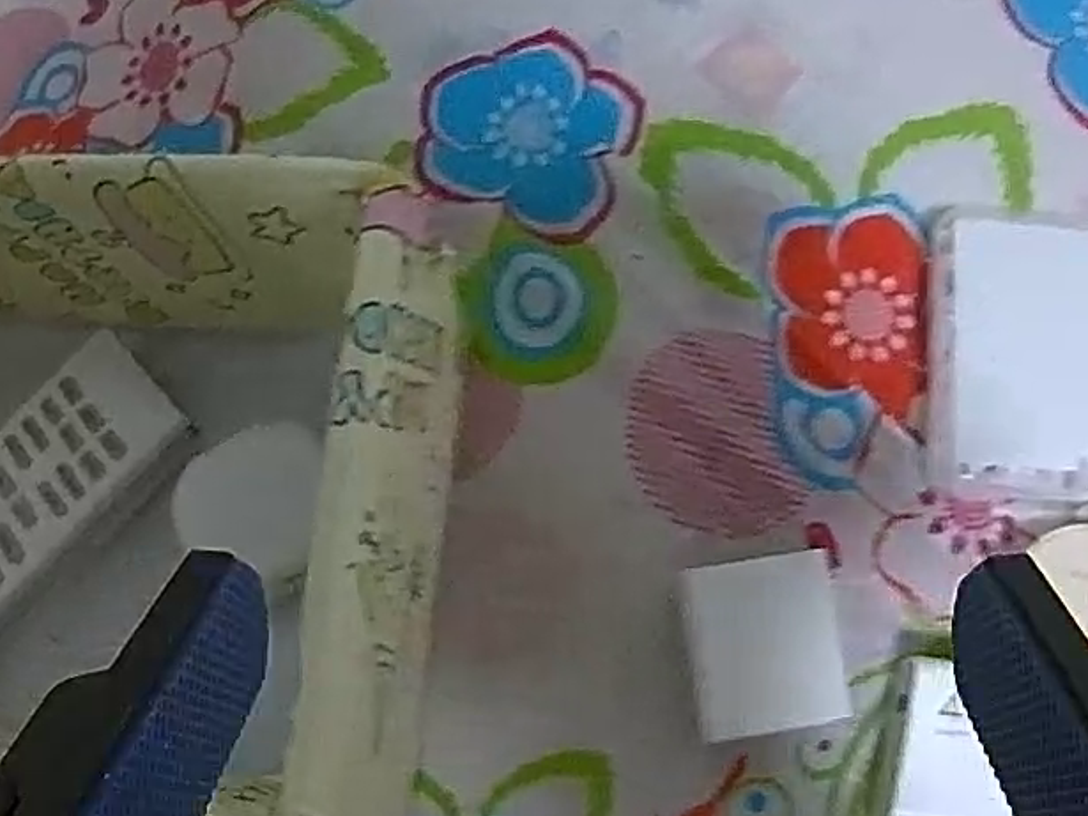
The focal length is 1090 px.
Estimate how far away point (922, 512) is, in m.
0.300
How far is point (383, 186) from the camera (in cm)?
24.0
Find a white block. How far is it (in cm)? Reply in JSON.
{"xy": [758, 618], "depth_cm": 26.6}
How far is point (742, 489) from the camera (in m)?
0.305
